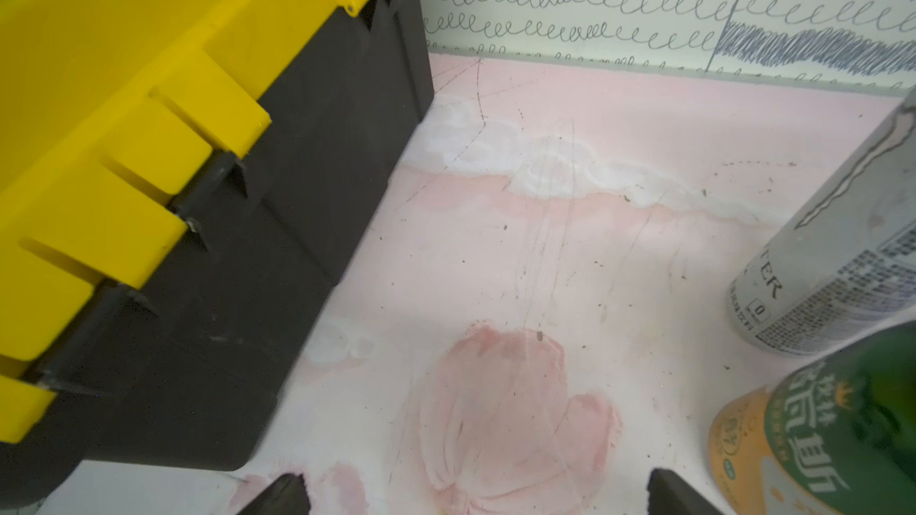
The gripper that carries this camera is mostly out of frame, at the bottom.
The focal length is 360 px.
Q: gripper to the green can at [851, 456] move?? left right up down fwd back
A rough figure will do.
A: right: 109 millimeters, up: 1 millimeter, forward: 10 millimeters
